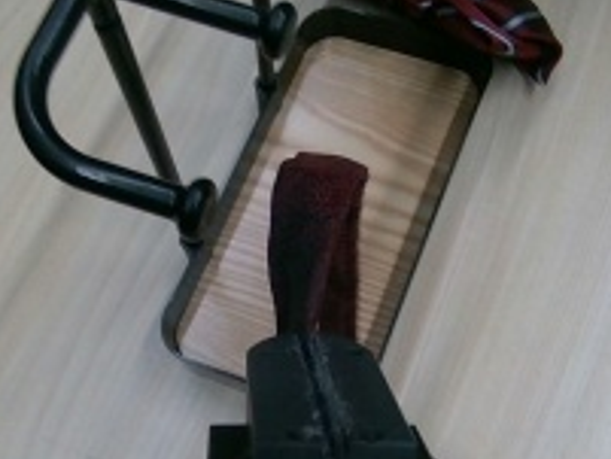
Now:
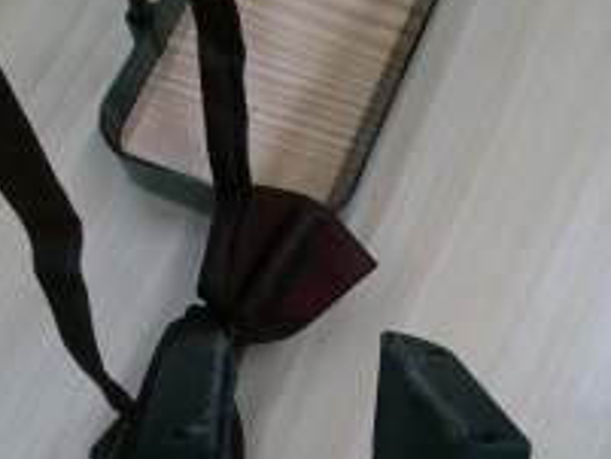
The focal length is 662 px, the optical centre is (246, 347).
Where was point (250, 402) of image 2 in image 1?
out of view
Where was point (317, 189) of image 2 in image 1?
hidden
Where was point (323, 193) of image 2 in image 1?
hidden
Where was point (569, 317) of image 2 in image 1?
out of view
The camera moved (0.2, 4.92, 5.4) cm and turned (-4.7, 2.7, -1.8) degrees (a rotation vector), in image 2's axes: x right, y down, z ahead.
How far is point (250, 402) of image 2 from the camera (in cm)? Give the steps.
In image 1: out of view, so can't triangulate
Depth by eye ≈ 24.6 cm
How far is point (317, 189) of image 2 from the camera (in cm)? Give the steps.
In image 1: hidden, so can't triangulate
Depth by eye ≈ 25.2 cm
